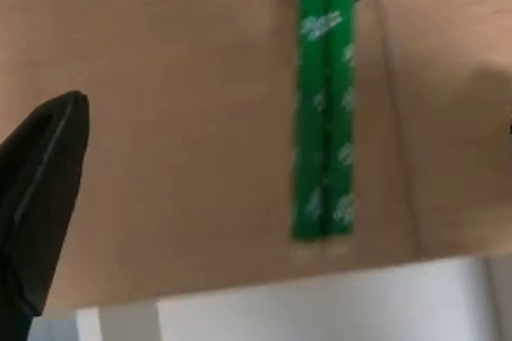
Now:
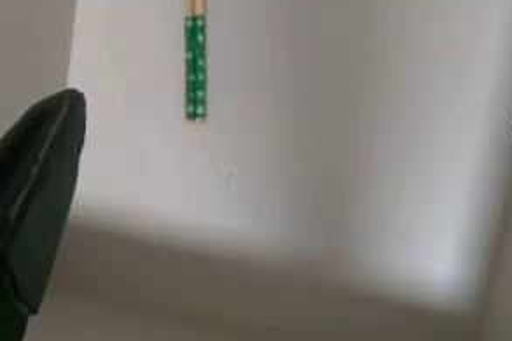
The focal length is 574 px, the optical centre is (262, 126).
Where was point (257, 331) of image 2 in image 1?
out of view
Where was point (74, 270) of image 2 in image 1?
out of view
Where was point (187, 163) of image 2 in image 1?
out of view
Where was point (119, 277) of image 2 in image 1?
out of view
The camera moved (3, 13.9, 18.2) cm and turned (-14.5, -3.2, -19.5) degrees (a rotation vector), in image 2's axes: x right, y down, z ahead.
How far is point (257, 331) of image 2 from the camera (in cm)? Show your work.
Match in image 1: out of view, so can't triangulate
Depth by eye ≈ 42.0 cm
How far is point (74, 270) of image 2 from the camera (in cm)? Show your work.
Match in image 1: out of view, so can't triangulate
Depth by eye ≈ 45.4 cm
